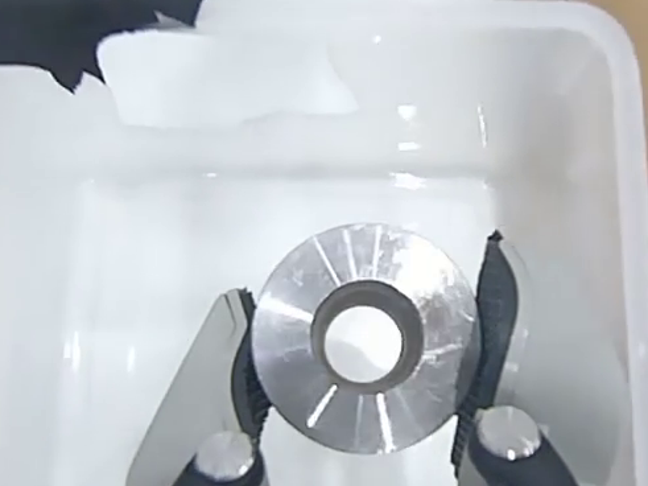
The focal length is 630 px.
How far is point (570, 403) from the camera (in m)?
0.10
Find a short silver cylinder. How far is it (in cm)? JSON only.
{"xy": [342, 399], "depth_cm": 10.7}
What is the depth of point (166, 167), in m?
0.25
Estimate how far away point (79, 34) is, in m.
0.17
